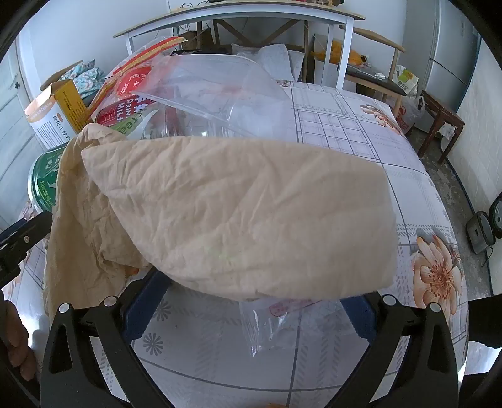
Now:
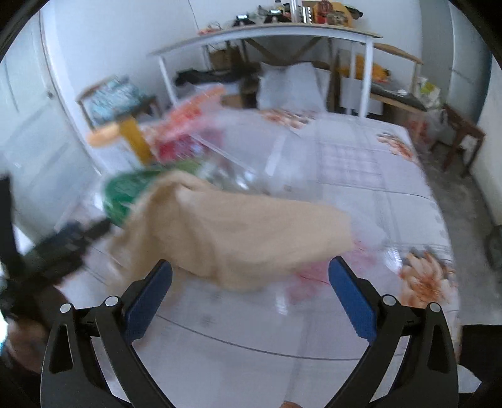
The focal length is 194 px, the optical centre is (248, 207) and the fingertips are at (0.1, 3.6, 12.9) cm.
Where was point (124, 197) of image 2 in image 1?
[51, 176]
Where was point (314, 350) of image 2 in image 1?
[312, 382]
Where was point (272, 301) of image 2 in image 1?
[250, 318]
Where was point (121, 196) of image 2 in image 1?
[48, 175]
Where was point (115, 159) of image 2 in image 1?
[51, 133]
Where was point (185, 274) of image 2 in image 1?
[122, 271]
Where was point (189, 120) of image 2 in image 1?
[137, 77]
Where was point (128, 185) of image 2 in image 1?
[56, 160]
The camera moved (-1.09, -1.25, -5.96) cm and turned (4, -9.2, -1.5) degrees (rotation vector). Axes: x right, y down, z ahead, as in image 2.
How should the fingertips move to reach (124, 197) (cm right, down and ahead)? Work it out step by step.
Same point in image 1: (51, 176)
Lens distortion: too large to triangulate
Depth ~ 17.9 cm
Right of the camera ~ -13.5 cm
Down from the camera ~ -1.0 cm
Offset = (right, down, depth) - fingertips = (-13.5, -1.0, 17.9) - (0.1, 3.6, 12.9) = (-13.6, -4.6, 5.0) cm
Between the fingers? no
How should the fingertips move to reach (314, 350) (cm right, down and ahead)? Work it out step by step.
Same point in image 1: (312, 382)
Lens distortion: too large to triangulate
Depth ~ 11.8 cm
Right of the camera ~ 5.3 cm
Down from the camera ~ 11.6 cm
Offset = (right, down, depth) - fingertips = (5.3, 11.6, 11.8) - (0.1, 3.6, 12.9) = (5.2, 8.0, -1.1) cm
Between the fingers? no
